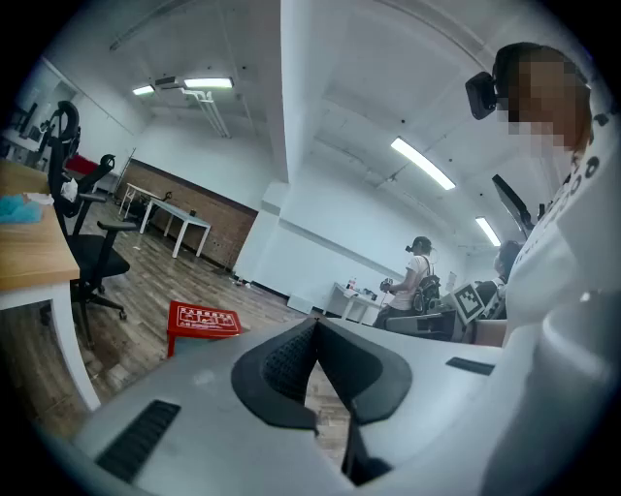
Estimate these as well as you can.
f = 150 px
Which lies at the greater depth: the spot at (189, 325) or the spot at (370, 121)?
A. the spot at (370, 121)
B. the spot at (189, 325)
Answer: A
How far apart, point to point, are the spot at (255, 177) and the spot at (438, 218)?
A. 27.8 ft
B. 14.8 ft
Answer: B
What distance separates the spot at (376, 233) from the spot at (189, 325)?
A. 5.2 ft
B. 10.8 ft
C. 2.5 ft
Answer: B
I want to know how far the spot at (414, 237) is from the camera.
A. 10.4 ft
B. 17.0 ft
Answer: A
What is the distance between the spot at (424, 206) and the spot at (370, 121), measured point to point?
A. 3.4 ft
B. 7.1 ft
C. 14.9 ft
D. 31.3 ft
Answer: B
Quick one: depth of the spot at (438, 218)?
A. 10.1 ft
B. 21.3 ft
C. 4.8 ft
D. 2.3 ft
Answer: A
What's the camera depth reading for the spot at (424, 206)?
A. 5.0 ft
B. 9.2 ft
Answer: B
What distance is the spot at (255, 177) from the camera at?
A. 20.4 ft
B. 9.4 ft
Answer: B
